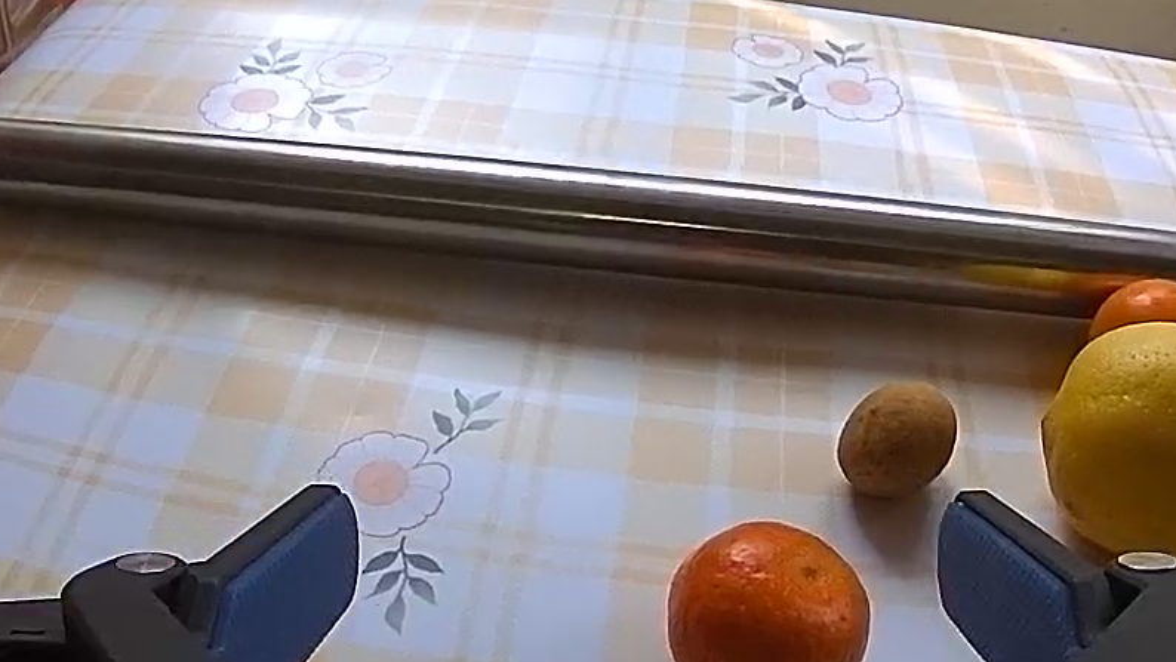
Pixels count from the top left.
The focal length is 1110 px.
**Quick one: is the small round brown fruit @ <898, 434> under 0.6 in wide? Return a boolean.**
False

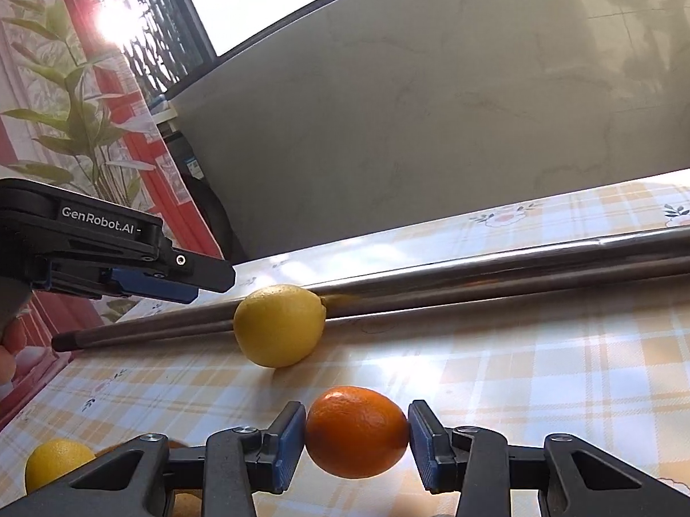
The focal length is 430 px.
**Quick one: is the yellow lemon @ <279, 322> under 3.9 in wide? Return a boolean.**
True

